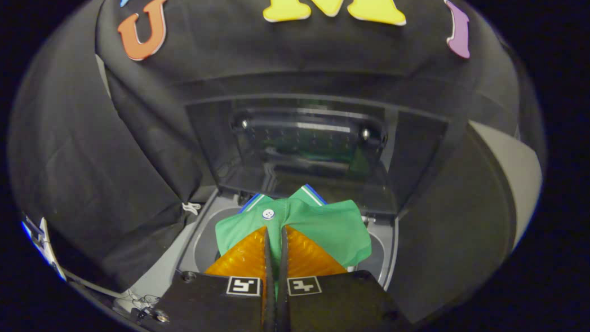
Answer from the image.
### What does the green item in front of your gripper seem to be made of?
Fabric

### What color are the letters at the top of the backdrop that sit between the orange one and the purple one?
Yellow

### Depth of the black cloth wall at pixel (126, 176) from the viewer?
Roughly 64.2 centimetres.

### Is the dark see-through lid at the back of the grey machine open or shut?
Open, tilted up

